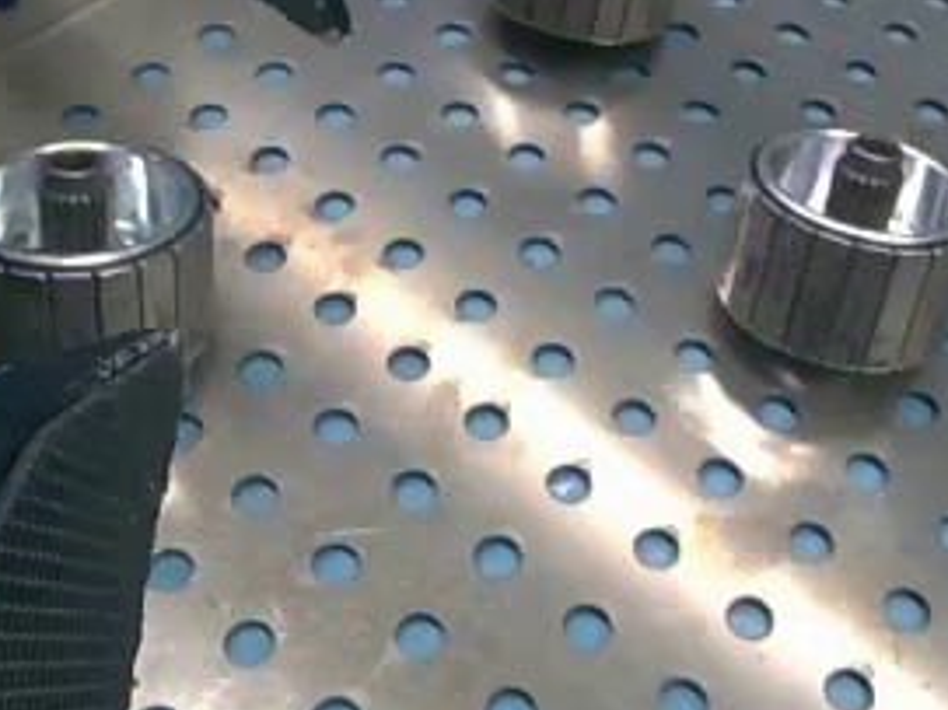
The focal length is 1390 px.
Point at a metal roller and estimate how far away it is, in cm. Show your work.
Position in the image: (855, 232)
Endpoints: (816, 360), (881, 142)
Apparent size = sqrt((881 - 816)^2 + (360 - 142)^2) = 227 px
True size: about 3.6 cm
Depth = focal length * true size / apparent size = 1390 * 3.6 / 227 = 22.0 cm
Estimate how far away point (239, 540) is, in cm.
19.4
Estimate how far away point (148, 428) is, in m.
0.09
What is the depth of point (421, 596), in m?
0.19
